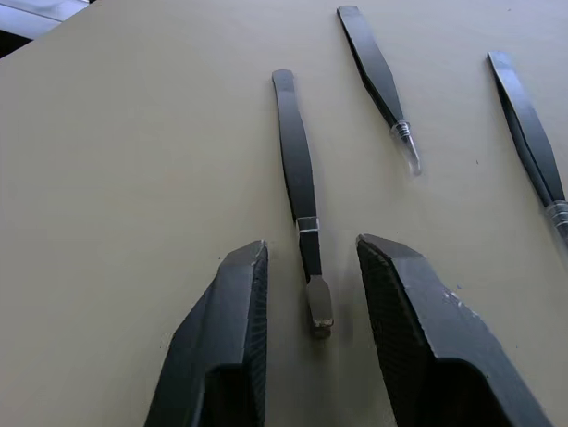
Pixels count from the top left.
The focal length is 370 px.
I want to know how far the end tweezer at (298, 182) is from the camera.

116 millimeters

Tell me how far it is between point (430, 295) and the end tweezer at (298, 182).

61 millimeters

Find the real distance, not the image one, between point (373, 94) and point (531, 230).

75 millimeters

